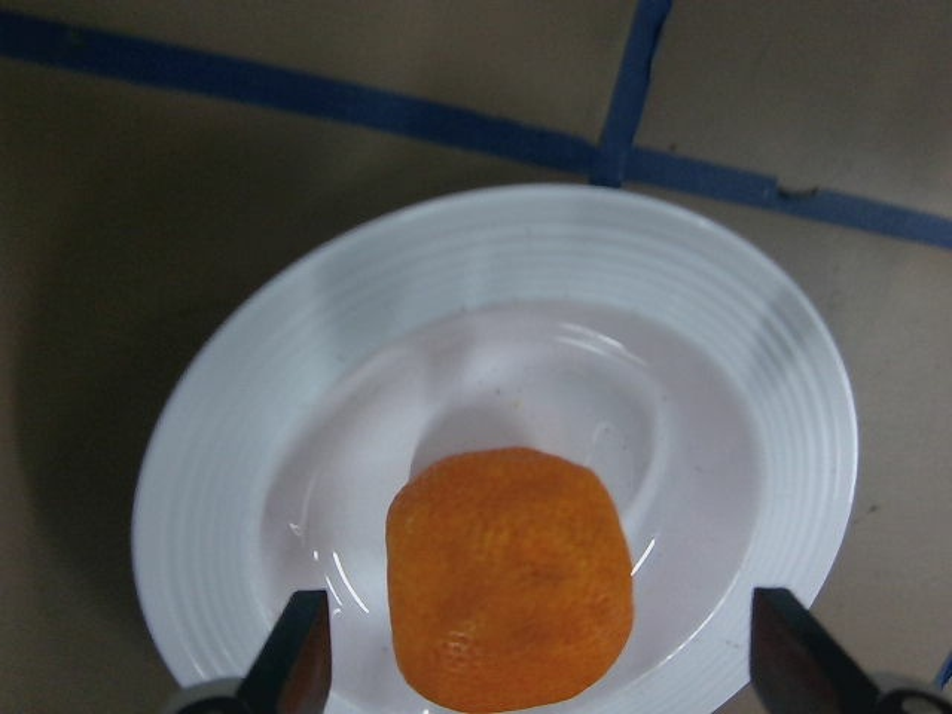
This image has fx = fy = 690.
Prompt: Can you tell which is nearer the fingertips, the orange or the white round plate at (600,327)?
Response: The orange

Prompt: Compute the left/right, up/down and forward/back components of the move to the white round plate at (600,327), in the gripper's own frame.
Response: Right by 2.1 cm, up by 6.2 cm and forward by 4.4 cm

